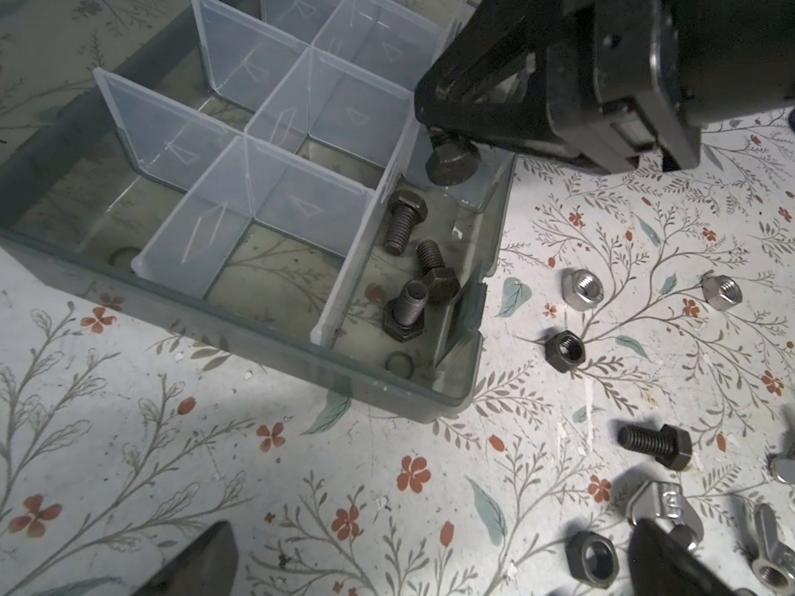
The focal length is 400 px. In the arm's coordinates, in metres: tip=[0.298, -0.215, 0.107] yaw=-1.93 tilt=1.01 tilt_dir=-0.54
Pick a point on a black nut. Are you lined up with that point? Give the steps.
Black nut: pixel (590, 550)
Spot straight below the gripper: (370, 552)
Gap right in the picture ≈ 0.111 m
Gap up in the picture ≈ 0.000 m
Picture right, in the arm's axes = (cos(yaw), sin(yaw)) = (cos(-1.93), sin(-1.93)) = (-0.352, -0.936)
Picture up, in the arm's axes = (-sin(yaw), cos(yaw)) = (0.936, -0.352)
Move = gap right * picture right + gap up * picture up = 0.111 * (-0.352, -0.936) + 0.000 * (0.936, -0.352) = (-0.039, -0.104) m
Target = tip + move = (0.298, -0.215) + (-0.039, -0.104) = (0.259, -0.319) m
Length of the move = sqrt((-0.039)^2 + (-0.104)^2) = 0.111 m
Lined up (within 0.02 m)? 0.111 >= 0.02, so no
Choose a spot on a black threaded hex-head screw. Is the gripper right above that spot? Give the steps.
Black threaded hex-head screw: pixel (664, 445)
Spot straight below the gripper: (370, 552)
Gap right in the picture ≈ 0.161 m
Gap up in the picture ≈ 0.047 m
Picture right, in the arm's axes = (cos(yaw), sin(yaw)) = (cos(-1.93), sin(-1.93)) = (-0.352, -0.936)
Picture up, in the arm's axes = (-sin(yaw), cos(yaw)) = (0.936, -0.352)
Move = gap right * picture right + gap up * picture up = 0.161 * (-0.352, -0.936) + 0.047 * (0.936, -0.352) = (-0.013, -0.167) m
Target = tip + move = (0.298, -0.215) + (-0.013, -0.167) = (0.285, -0.382) m
Length of the move = sqrt((-0.013)^2 + (-0.167)^2) = 0.168 m
Lined up (within 0.02 m)? 0.168 >= 0.02, so no
